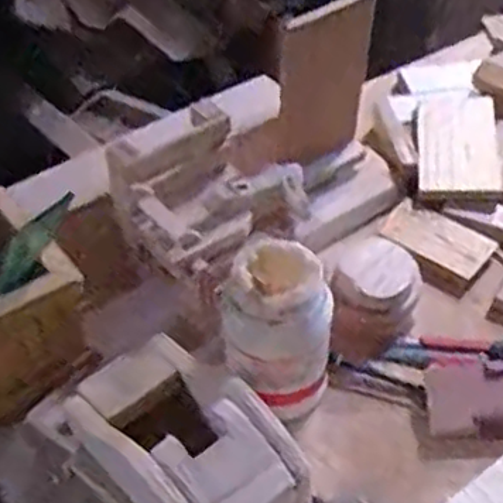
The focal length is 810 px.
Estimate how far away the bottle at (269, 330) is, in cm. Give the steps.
Edges: (292, 240), (278, 419)
True size: about 13.2 cm
Size in pixels = sqrt((292 - 278)^2 + (419 - 240)^2) = 180 px
Depth = focal length * true size / size in pixels = 810 * 13.2 / 180 = 59.4 cm
